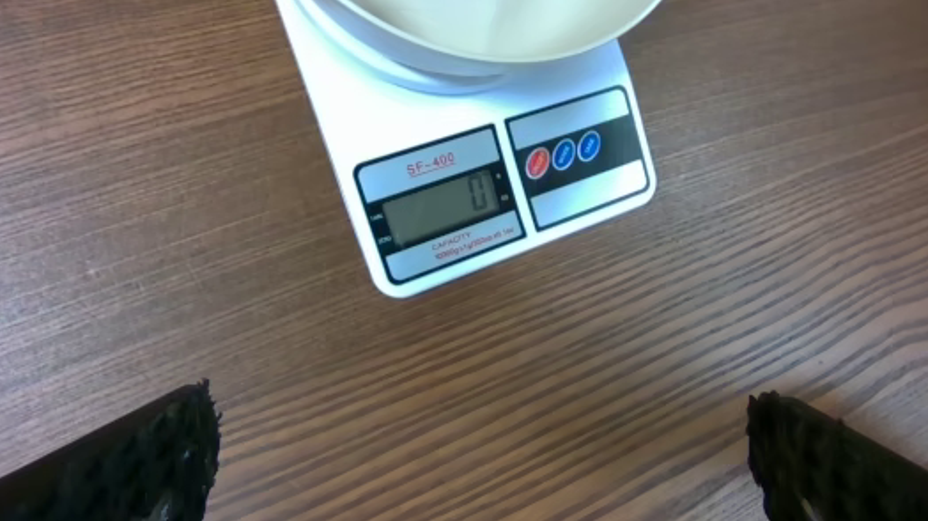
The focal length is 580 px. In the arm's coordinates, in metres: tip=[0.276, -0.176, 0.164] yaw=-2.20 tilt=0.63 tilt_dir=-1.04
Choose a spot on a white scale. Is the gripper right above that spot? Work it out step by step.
White scale: at (479, 172)
Where the gripper would land: (387, 331)
Gap right in the image: about 0.037 m
Gap up in the image: about 0.073 m
Image right, in the arm's axes = (cos(yaw), sin(yaw)) = (cos(-2.20), sin(-2.20)) = (-0.589, -0.808)
Image up, in the arm's axes = (-sin(yaw), cos(yaw)) = (0.808, -0.589)
Move = gap right * image right + gap up * image up = 0.037 * (-0.589, -0.808) + 0.073 * (0.808, -0.589) = (0.037, -0.073) m
Target = tip + move = (0.276, -0.176) + (0.037, -0.073) = (0.313, -0.249) m
Length of the move = sqrt(0.037^2 + (-0.073)^2) = 0.082 m
Lined up (within 0.02 m)? 0.082 >= 0.02, so no
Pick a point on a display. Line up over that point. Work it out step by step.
Display: at (447, 206)
Where the gripper would land: (387, 331)
Gap right in the image: about 0.023 m
Gap up in the image: about 0.056 m
Image right, in the arm's axes = (cos(yaw), sin(yaw)) = (cos(-2.20), sin(-2.20)) = (-0.589, -0.808)
Image up, in the arm's axes = (-sin(yaw), cos(yaw)) = (0.808, -0.589)
Move = gap right * image right + gap up * image up = 0.023 * (-0.589, -0.808) + 0.056 * (0.808, -0.589) = (0.032, -0.052) m
Target = tip + move = (0.276, -0.176) + (0.032, -0.052) = (0.308, -0.228) m
Length of the move = sqrt(0.032^2 + (-0.052)^2) = 0.061 m
Lined up before the move (within 0.02 m)? 0.061 >= 0.02, so no
